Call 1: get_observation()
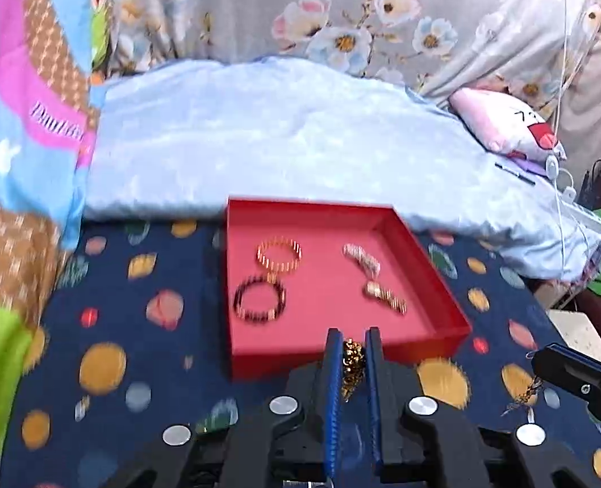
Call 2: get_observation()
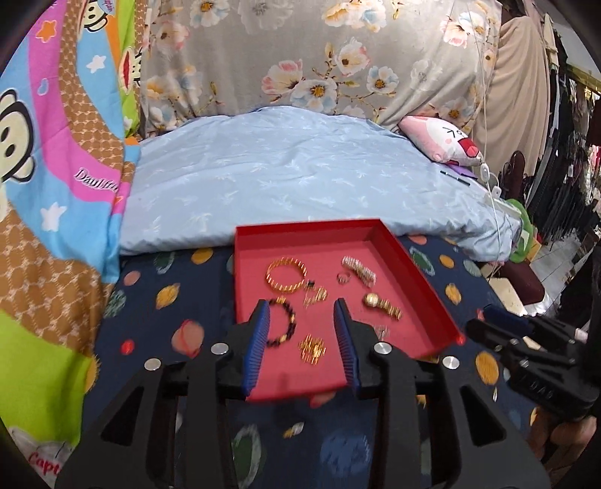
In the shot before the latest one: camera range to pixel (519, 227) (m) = 0.591
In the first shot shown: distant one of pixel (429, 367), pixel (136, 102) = pixel (136, 102)
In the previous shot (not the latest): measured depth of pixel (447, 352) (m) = 0.337
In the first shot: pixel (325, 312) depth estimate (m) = 0.381
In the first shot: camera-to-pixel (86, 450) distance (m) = 0.210
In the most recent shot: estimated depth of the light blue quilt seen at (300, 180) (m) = 0.489
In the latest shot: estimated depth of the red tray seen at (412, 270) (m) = 0.298
